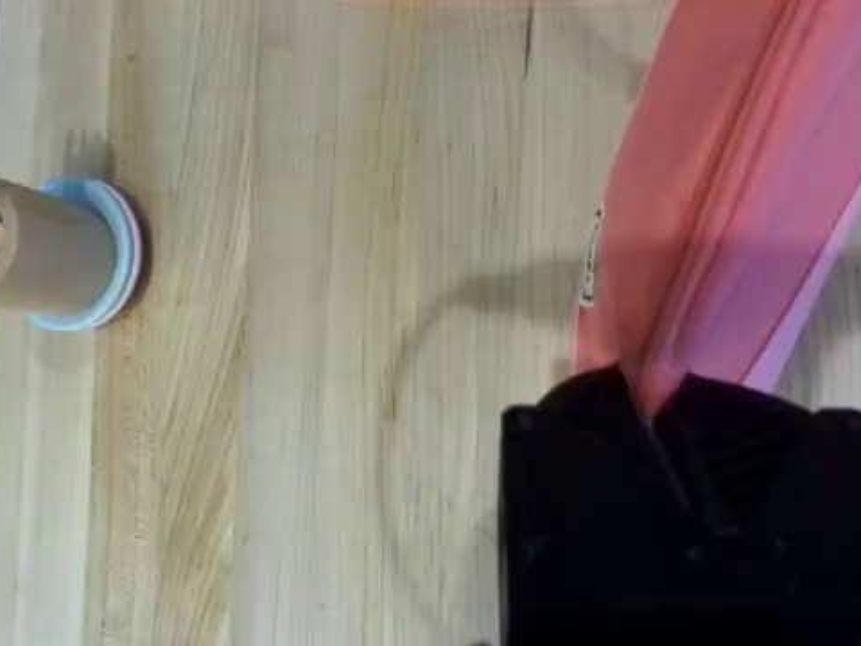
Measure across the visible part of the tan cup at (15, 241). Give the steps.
Physical span ~ 5.5 cm
Edge pixels: (7, 308), (22, 187)
Span in the image = sqrt((22 - 7)**2 + (308 - 187)**2) = 122 px
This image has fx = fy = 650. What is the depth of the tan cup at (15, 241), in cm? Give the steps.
Distance = focal length * physical span / span in the image = 650 * 5.5 / 122 = 29.3 cm
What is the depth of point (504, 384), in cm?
28.7
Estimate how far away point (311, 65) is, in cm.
31.6
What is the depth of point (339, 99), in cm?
31.1
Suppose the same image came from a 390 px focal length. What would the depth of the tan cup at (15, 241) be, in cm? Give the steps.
Distance = focal length * physical span / span in the image = 390 * 5.5 / 122 = 17.6 cm
